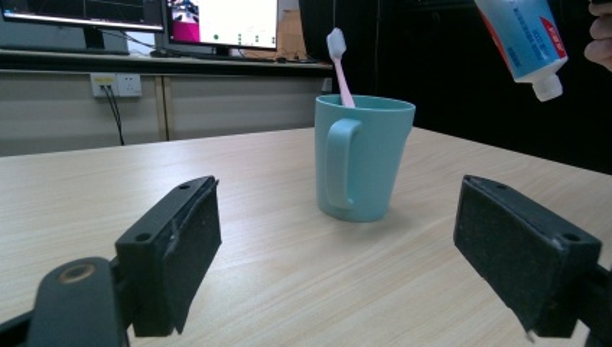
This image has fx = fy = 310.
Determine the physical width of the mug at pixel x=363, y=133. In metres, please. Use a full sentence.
A grasp on the mug at pixel x=363, y=133 requires a jaw opening of about 0.073 m.
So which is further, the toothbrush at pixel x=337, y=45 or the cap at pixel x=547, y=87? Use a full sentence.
Comparing the cap at pixel x=547, y=87 and the toothbrush at pixel x=337, y=45, the more distant object is the toothbrush.
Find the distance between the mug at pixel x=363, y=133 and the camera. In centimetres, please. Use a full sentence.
The camera sees the mug at pixel x=363, y=133 at a depth of 23.9 cm.
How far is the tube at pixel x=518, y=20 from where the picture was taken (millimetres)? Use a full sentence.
The tube at pixel x=518, y=20 sits 243 mm from the camera.
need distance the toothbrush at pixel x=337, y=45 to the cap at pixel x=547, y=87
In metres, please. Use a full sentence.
The estimated distance from the cap at pixel x=547, y=87 to the toothbrush at pixel x=337, y=45 is 0.184 m.
